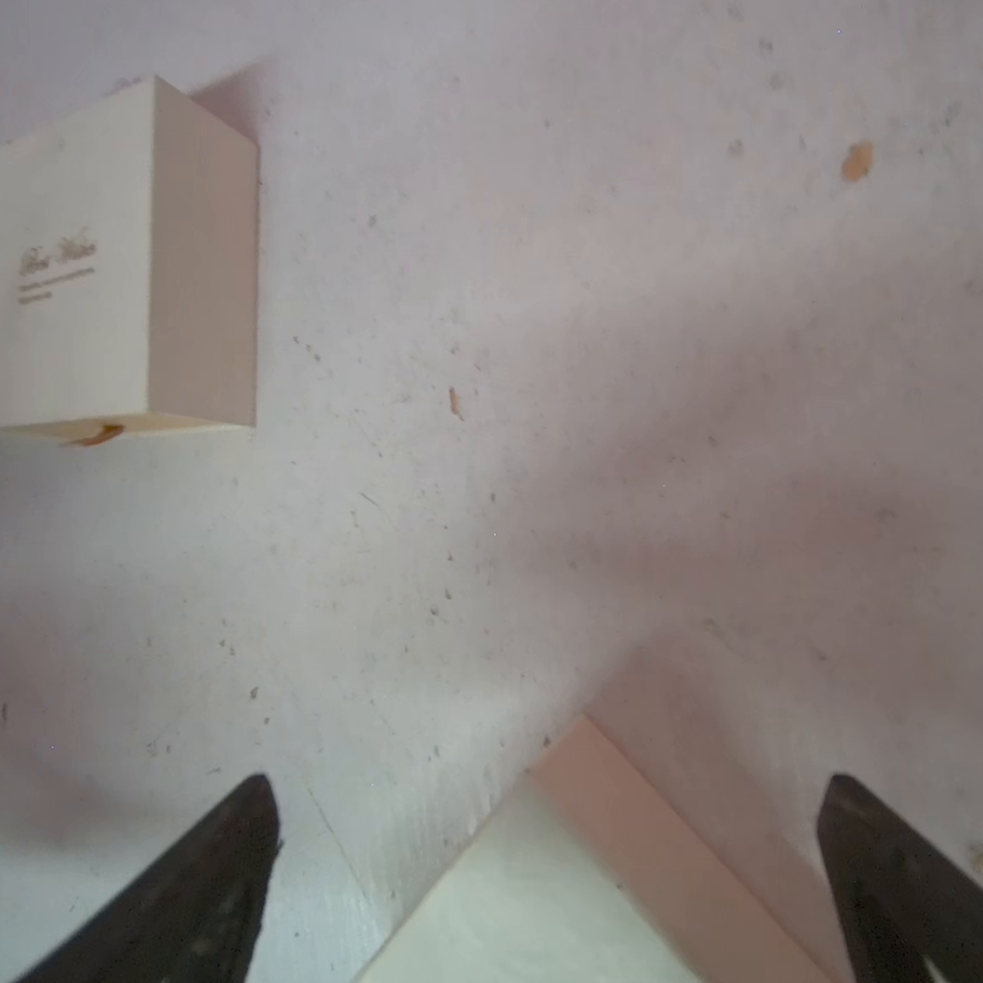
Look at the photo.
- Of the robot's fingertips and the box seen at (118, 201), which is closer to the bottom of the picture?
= the robot's fingertips
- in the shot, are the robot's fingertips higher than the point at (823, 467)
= no
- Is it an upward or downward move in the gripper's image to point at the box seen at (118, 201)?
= up
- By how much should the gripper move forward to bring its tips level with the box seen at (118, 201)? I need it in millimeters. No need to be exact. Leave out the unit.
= 125
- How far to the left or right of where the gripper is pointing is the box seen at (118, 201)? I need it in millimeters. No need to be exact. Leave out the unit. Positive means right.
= -131
